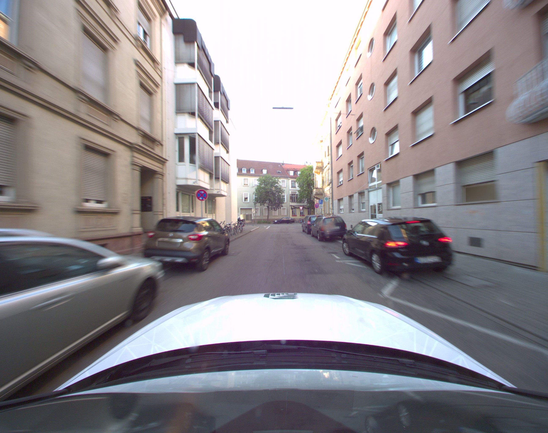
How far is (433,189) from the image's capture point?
811 cm

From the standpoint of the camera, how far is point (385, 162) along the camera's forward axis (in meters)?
11.3

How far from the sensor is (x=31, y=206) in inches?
190

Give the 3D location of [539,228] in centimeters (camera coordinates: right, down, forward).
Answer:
(595, 29, 466)

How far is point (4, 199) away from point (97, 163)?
8.75 ft

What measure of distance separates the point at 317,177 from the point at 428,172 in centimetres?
2430

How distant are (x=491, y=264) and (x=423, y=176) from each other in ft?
14.5

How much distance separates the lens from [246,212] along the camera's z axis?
172ft

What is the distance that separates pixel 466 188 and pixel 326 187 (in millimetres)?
19930

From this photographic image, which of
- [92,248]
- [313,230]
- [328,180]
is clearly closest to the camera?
[92,248]

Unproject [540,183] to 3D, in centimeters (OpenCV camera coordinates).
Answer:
(600, -72, 468)

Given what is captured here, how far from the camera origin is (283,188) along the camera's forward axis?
182ft

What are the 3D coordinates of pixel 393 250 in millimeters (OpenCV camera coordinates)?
(2739, 817, 4865)

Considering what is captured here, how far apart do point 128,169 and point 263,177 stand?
1562 inches

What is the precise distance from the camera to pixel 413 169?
894 cm

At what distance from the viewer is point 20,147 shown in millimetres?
4838

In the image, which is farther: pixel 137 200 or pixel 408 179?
pixel 408 179

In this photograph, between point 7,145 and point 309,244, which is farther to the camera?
point 309,244

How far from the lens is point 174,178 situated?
11587 millimetres

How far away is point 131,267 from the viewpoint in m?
2.95

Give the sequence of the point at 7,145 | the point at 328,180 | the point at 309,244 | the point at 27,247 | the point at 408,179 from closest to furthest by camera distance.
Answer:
1. the point at 27,247
2. the point at 7,145
3. the point at 408,179
4. the point at 309,244
5. the point at 328,180

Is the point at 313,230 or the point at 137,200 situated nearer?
the point at 137,200

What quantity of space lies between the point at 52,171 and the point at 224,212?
16530 millimetres
